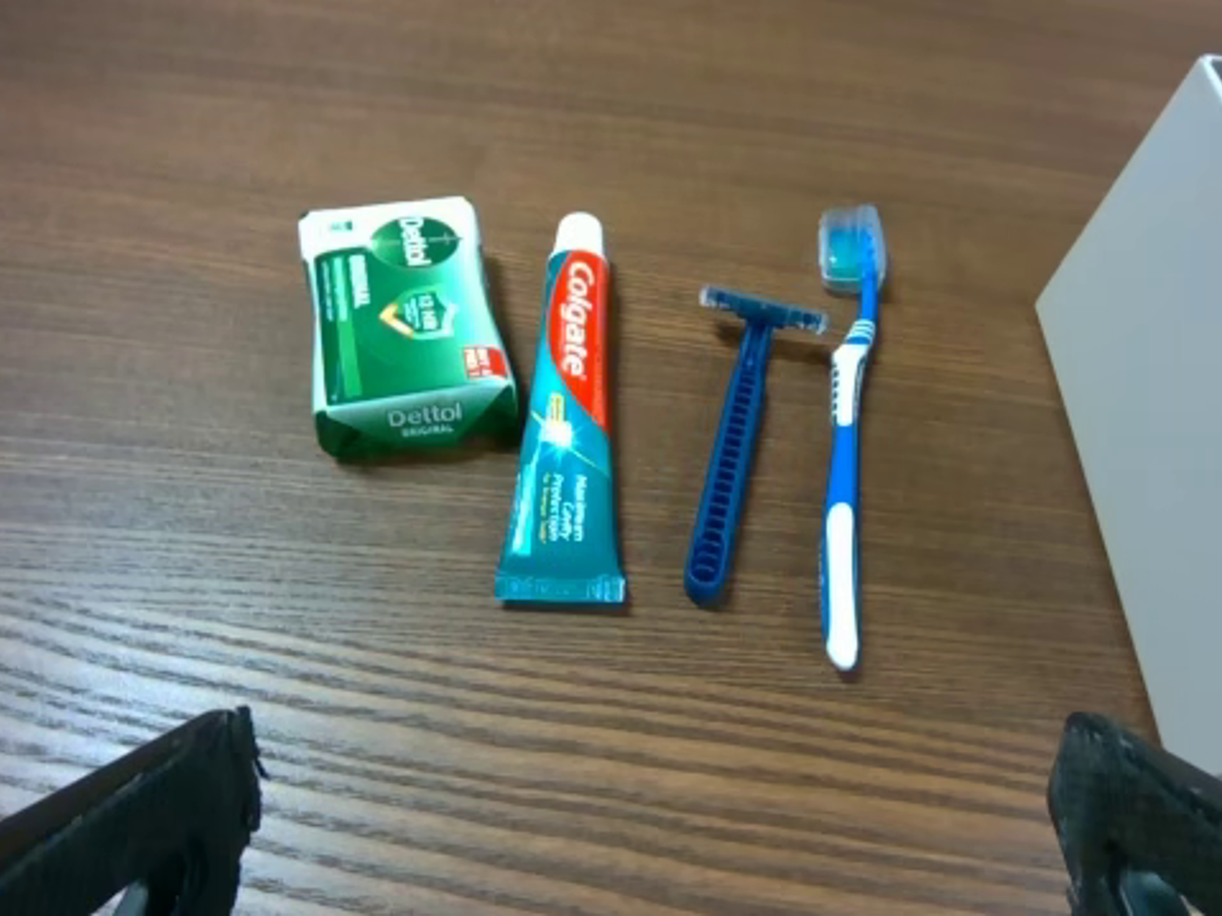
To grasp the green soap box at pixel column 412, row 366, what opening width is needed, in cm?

My estimate is 5.1 cm.

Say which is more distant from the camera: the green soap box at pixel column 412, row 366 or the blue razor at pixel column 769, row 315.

The blue razor, it's more distant.

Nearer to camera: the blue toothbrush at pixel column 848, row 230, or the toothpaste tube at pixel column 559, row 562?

The toothpaste tube is closer to the camera.

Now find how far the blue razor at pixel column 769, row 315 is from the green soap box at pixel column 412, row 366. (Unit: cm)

Close to 12.0 cm.

